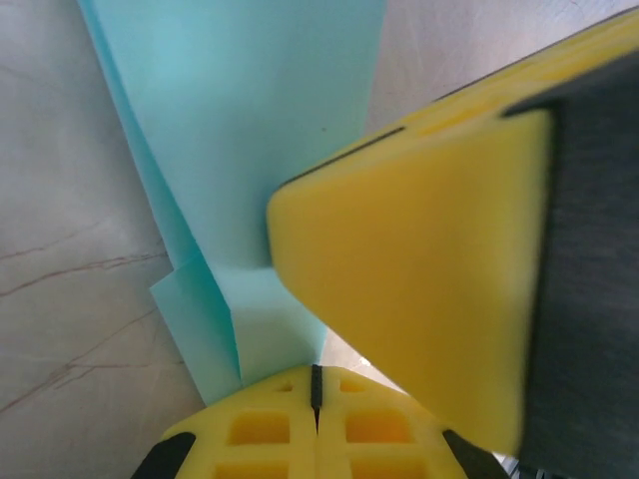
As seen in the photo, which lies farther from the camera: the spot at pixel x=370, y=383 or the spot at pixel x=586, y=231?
spot at pixel x=370, y=383

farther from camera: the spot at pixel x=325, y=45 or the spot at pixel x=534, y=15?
spot at pixel x=534, y=15

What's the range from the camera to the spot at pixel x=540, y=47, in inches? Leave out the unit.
6.0

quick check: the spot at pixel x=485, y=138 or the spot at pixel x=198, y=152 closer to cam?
spot at pixel x=485, y=138

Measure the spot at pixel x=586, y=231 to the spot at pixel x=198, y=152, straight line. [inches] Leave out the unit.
2.0

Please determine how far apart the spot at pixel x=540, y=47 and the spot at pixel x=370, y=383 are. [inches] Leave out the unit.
5.9

